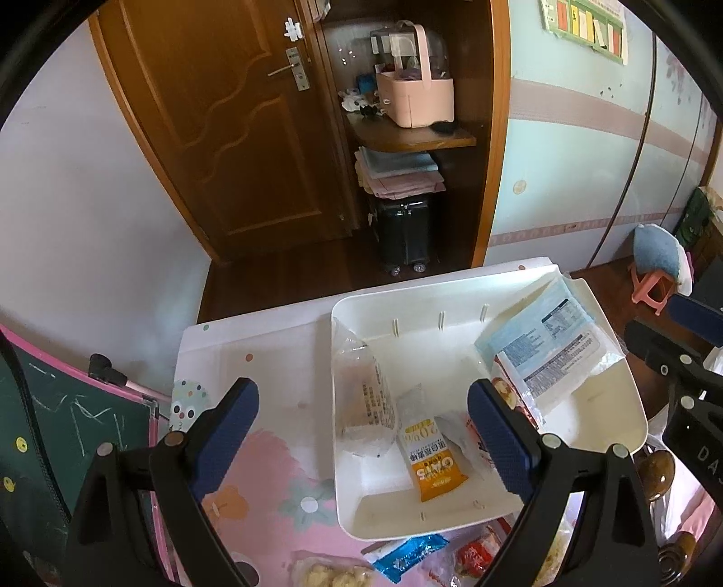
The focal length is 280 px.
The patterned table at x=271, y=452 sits 30.1 cm from the camera.
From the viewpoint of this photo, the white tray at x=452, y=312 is 33.4 cm away.
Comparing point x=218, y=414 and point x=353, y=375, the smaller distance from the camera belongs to point x=218, y=414.
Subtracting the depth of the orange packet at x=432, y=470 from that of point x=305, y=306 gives 17.9 cm.
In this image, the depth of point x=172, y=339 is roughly 102.1 cm.
